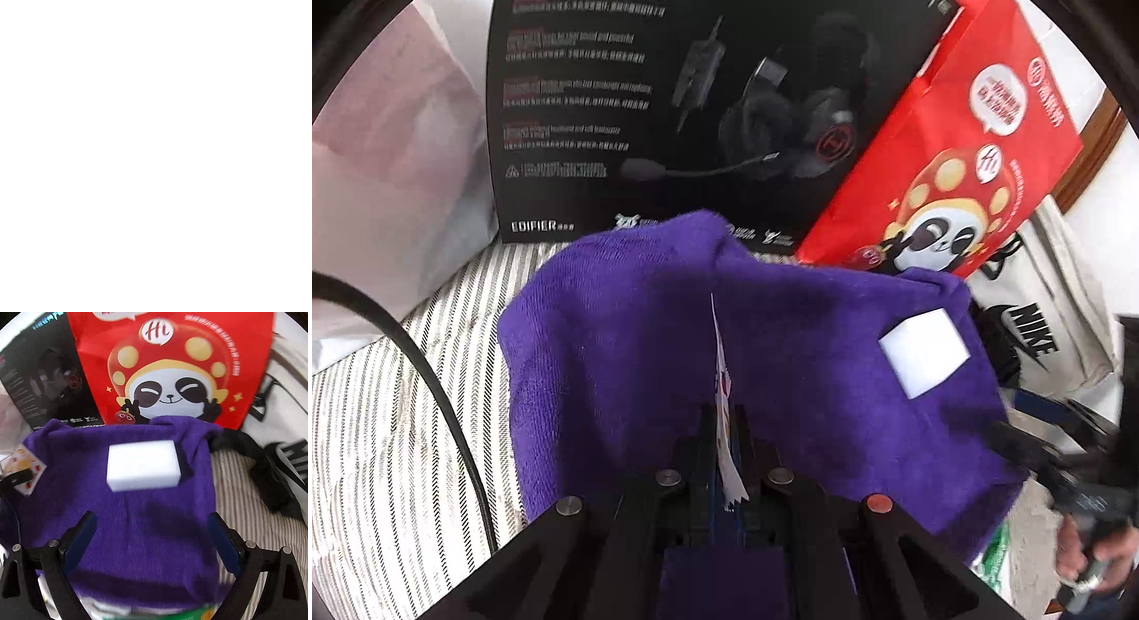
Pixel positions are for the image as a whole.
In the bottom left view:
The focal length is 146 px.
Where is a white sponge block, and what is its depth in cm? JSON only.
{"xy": [143, 465], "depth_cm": 16.0}
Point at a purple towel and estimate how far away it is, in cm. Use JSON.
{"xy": [139, 508], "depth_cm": 16.7}
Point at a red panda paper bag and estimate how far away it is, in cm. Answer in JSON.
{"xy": [172, 366], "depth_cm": 13.1}
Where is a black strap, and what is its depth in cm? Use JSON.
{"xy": [267, 473], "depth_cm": 14.9}
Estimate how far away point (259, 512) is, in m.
0.16
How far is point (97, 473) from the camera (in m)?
0.19
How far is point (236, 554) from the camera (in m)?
0.06
